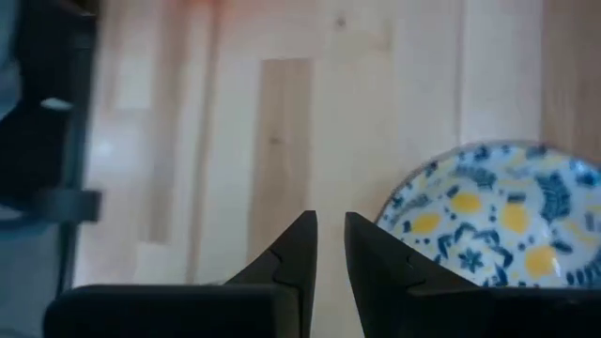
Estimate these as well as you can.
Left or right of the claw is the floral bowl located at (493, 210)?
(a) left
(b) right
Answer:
(b)
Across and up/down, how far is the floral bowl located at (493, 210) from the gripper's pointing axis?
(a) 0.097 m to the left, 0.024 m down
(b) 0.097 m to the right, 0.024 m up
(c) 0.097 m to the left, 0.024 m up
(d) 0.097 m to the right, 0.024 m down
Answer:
(d)
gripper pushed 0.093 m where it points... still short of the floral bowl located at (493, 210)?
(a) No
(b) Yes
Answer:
(a)
